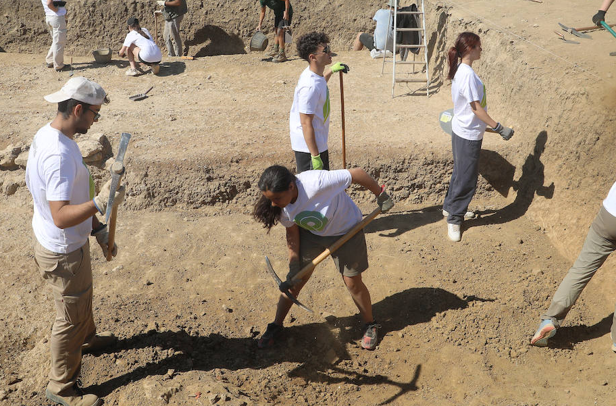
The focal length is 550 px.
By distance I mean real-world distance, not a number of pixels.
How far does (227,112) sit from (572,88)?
4.57m

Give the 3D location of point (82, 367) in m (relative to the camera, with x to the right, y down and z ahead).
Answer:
(-1.77, 1.28, 4.40)

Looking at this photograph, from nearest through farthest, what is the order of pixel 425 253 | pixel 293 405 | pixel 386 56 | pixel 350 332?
pixel 293 405, pixel 350 332, pixel 425 253, pixel 386 56

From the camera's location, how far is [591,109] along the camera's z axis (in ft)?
18.9

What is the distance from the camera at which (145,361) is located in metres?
4.45

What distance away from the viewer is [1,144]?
7.42 metres

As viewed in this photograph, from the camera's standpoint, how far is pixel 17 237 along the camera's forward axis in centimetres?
617

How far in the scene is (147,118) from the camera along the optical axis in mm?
7940

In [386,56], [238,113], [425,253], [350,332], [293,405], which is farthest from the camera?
[386,56]

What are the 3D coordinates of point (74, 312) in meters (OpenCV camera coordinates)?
(-1.58, 0.74, 3.79)

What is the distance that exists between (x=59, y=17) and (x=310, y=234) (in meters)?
7.45

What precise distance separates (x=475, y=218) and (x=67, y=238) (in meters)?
4.46

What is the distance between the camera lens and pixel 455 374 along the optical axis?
14.6ft

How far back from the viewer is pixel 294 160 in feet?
21.7

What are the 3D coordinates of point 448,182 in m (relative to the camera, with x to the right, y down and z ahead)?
(1.70, -0.26, 6.71)

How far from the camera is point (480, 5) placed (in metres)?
9.35

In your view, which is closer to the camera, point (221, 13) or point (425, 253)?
point (425, 253)

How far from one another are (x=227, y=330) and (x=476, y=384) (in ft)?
6.99

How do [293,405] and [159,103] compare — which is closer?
[293,405]

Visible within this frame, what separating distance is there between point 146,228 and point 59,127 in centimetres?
305

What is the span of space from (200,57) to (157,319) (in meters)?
7.78

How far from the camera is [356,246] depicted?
14.0ft
